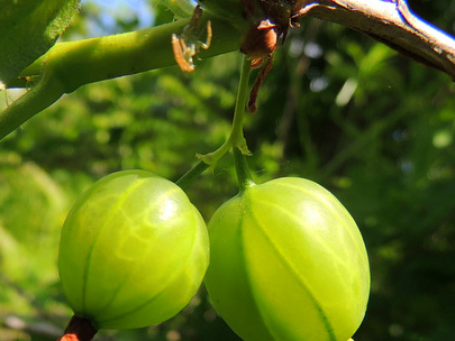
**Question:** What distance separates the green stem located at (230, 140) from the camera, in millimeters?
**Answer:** 85 millimeters

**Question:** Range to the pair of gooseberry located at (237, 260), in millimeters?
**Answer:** 83 millimeters

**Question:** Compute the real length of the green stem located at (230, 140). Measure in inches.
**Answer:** 0.5 inches

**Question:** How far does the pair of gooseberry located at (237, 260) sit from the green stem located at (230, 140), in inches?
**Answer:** 0.5 inches

